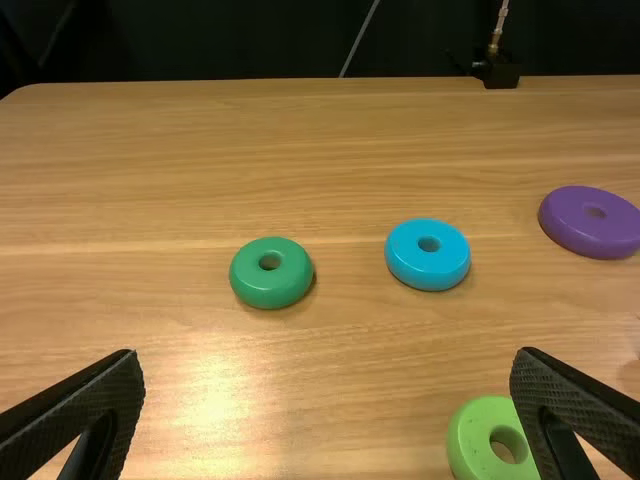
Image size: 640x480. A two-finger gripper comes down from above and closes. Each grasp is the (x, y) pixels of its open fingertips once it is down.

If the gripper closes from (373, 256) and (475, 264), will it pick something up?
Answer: Yes

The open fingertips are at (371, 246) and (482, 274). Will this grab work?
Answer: Yes

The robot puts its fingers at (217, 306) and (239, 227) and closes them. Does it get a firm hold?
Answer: No

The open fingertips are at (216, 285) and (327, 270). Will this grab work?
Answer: Yes

